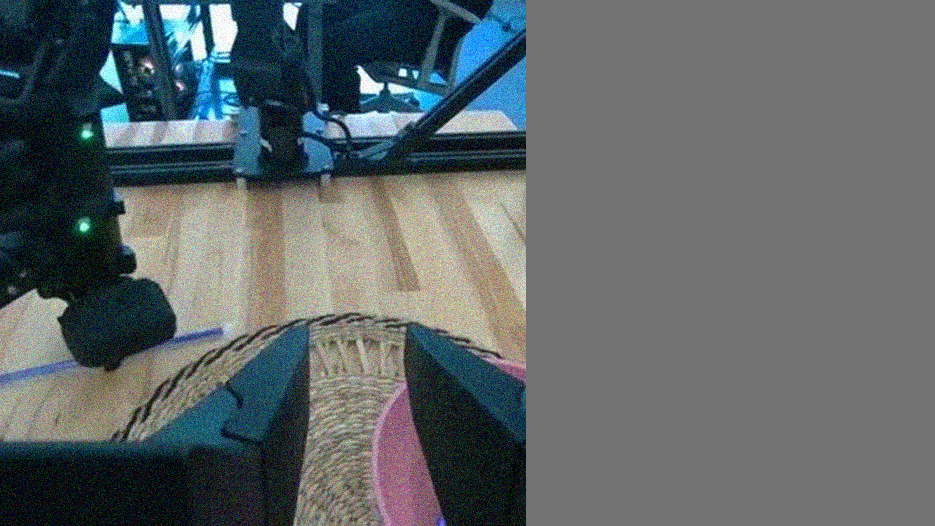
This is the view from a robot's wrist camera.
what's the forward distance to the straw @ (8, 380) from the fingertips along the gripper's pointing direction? I'd say 23.8 centimetres.
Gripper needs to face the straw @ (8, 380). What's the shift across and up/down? You'd go 26.9 centimetres left and 16.7 centimetres down.
